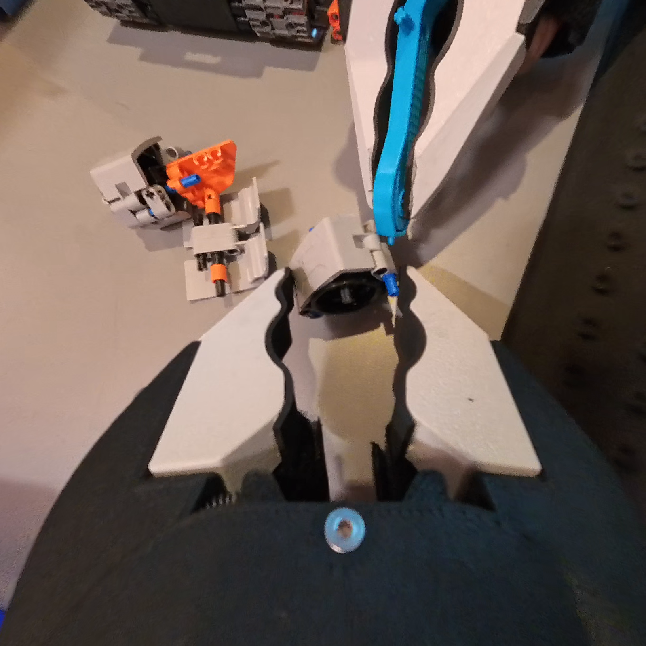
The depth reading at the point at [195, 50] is 21.7 cm.
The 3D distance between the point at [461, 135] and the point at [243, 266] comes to 12.2 cm.
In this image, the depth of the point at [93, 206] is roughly 20.4 cm.
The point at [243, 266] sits 18.0 cm from the camera.
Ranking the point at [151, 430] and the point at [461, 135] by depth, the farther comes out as the point at [461, 135].
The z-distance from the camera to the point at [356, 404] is 15.9 cm.
